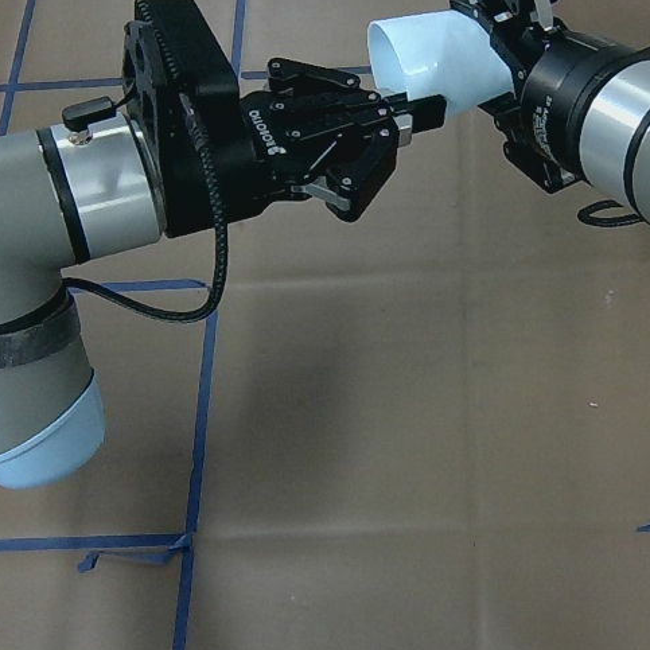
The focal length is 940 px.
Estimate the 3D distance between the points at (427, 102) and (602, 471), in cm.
37.8
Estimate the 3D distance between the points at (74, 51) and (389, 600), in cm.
67.3
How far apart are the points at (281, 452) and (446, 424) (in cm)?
14.6
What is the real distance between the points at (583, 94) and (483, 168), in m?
0.445
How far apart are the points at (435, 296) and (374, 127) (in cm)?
33.0
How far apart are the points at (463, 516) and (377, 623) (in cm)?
11.1
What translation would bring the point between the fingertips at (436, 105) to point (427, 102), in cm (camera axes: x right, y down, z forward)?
-0.6, 0.1, -1.5
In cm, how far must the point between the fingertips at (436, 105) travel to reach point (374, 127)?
5.2
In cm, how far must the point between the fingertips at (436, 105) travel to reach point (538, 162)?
7.4
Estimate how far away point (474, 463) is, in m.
0.809
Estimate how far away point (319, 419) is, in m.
0.834
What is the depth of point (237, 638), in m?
0.765
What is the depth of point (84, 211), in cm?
48.4
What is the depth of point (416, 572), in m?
0.774
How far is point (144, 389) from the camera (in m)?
0.860
